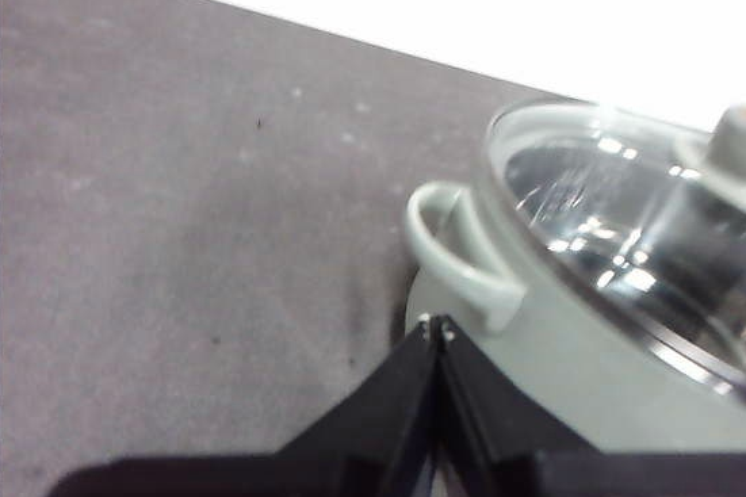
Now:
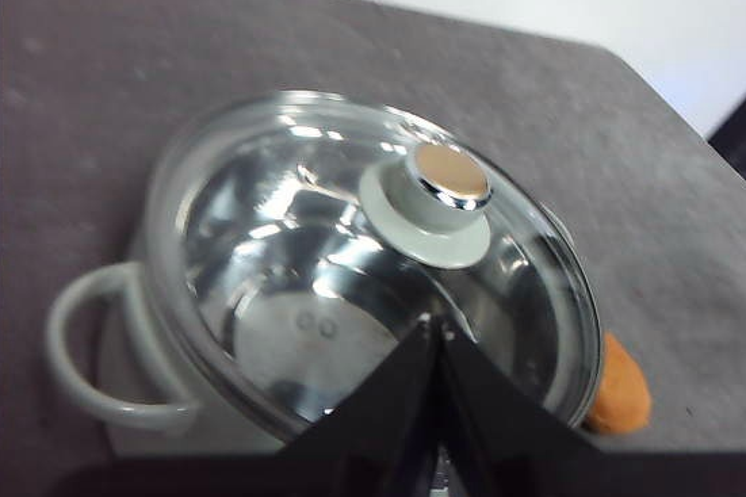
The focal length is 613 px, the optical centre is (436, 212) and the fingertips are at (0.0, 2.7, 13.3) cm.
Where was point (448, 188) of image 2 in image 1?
out of view
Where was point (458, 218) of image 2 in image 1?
out of view
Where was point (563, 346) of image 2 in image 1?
out of view
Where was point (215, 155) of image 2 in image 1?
[528, 141]
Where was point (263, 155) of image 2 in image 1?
[563, 158]
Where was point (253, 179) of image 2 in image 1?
[553, 178]
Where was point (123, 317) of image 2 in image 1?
[457, 225]
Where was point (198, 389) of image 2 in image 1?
[523, 272]
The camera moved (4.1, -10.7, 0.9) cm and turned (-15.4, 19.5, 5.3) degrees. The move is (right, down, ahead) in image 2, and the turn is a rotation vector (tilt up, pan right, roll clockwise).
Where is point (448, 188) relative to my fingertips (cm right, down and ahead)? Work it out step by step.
In image 1: out of view, so can't triangulate
Depth by eye ≈ 27.2 cm
Right of the camera = (x - centre x) · depth / focal length = (448 - 436) · 27.2 / 613 = 0.5 cm
Down from the camera = (y - centre y) · depth / focal length = (188 - 212) · 27.2 / 613 = -1.1 cm
Offset = (right, down, depth) - fingertips = (0.5, -1.1, 27.2) - (0.0, 2.7, 13.3) = (0.5, -3.8, 13.9) cm
Between the fingers? no
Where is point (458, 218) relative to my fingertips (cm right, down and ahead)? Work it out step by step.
In image 1: out of view, so can't triangulate
Depth by eye ≈ 27.6 cm
Right of the camera = (x - centre x) · depth / focal length = (458 - 436) · 27.6 / 613 = 1.0 cm
Down from the camera = (y - centre y) · depth / focal length = (218 - 212) · 27.6 / 613 = 0.3 cm
Offset = (right, down, depth) - fingertips = (1.0, 0.3, 27.6) - (0.0, 2.7, 13.3) = (1.0, -2.4, 14.3) cm
Between the fingers? no
